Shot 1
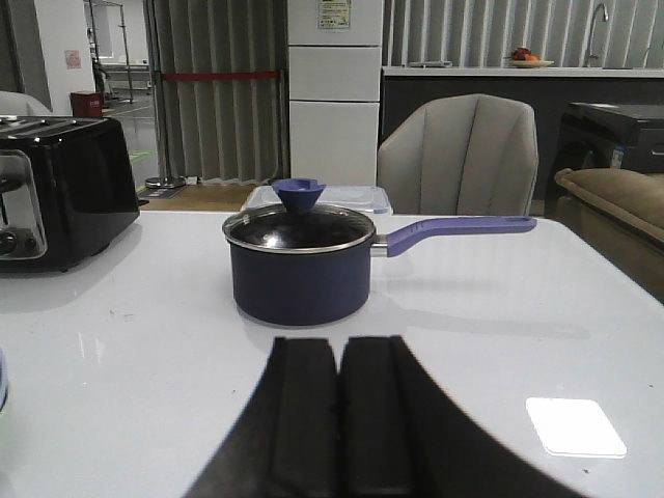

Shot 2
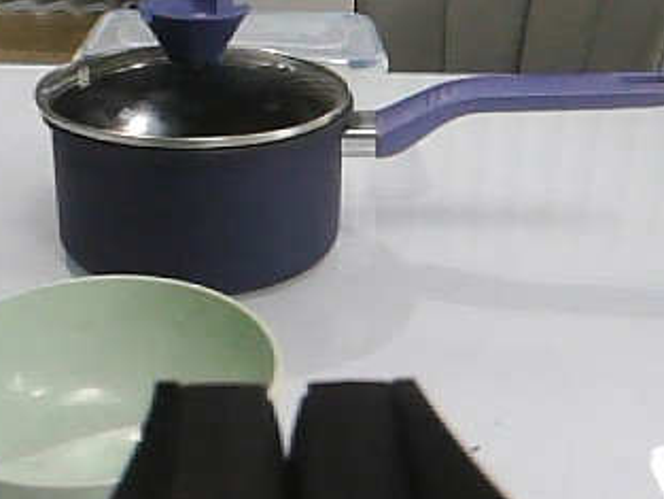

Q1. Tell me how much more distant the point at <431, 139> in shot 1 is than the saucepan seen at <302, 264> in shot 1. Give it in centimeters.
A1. ~108.5cm

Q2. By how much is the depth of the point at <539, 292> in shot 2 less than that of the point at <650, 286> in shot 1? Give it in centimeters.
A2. 64.9cm

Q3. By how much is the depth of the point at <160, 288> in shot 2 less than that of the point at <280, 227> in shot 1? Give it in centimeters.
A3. 11.6cm

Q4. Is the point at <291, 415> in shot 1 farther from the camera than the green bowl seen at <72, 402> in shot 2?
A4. no

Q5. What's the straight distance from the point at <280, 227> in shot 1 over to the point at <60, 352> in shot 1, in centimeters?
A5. ~24.5cm

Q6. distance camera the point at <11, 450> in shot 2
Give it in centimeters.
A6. ~42.6cm

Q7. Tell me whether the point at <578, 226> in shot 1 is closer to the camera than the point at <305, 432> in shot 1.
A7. no

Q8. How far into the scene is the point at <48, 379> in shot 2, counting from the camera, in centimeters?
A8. ~44.8cm

